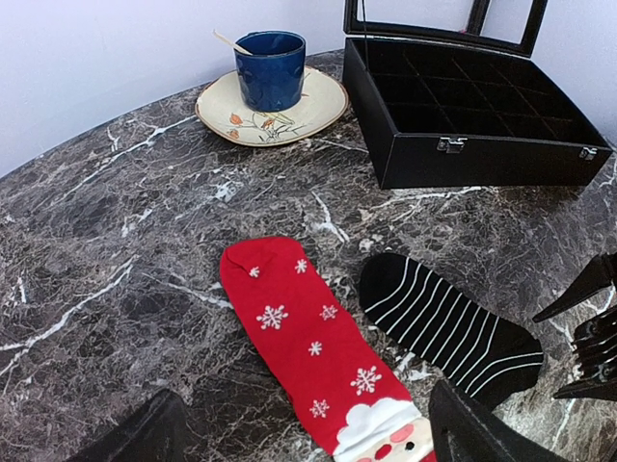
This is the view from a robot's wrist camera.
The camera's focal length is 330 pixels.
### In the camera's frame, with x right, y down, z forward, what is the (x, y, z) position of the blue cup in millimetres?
(-35, -189, 361)

